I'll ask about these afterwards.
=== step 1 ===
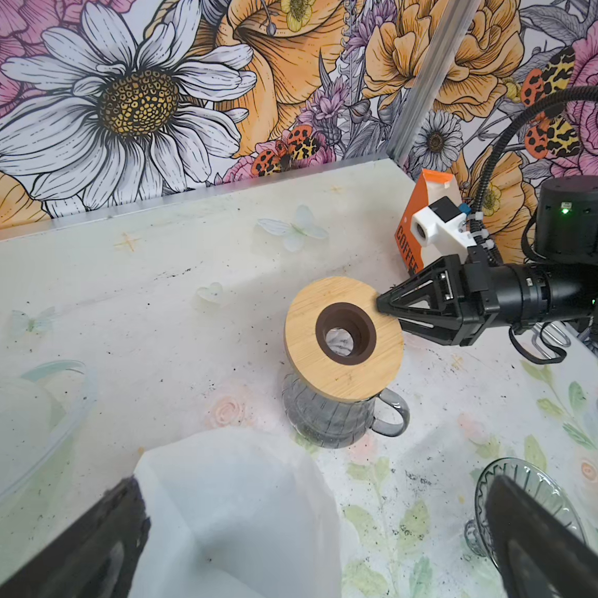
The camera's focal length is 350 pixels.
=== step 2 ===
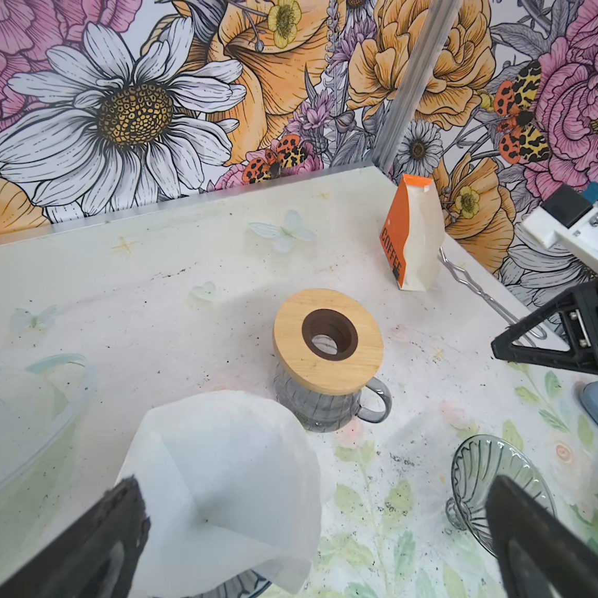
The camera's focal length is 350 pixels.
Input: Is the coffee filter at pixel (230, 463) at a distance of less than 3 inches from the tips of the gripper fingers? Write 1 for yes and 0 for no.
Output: 0
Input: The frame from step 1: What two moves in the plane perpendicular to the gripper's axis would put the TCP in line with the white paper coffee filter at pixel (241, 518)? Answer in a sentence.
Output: Move 1.7 inches left and 4.6 inches down.
